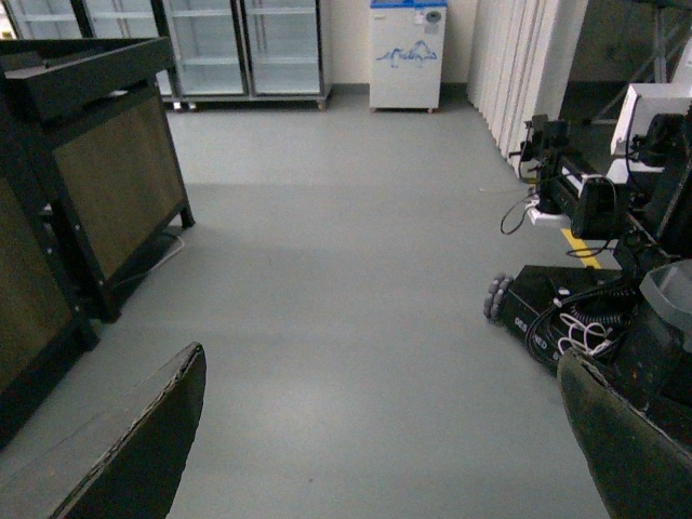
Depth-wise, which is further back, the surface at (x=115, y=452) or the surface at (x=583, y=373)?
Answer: the surface at (x=583, y=373)
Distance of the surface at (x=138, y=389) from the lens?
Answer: approximately 81 mm
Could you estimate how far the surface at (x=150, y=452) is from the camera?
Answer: approximately 76 mm
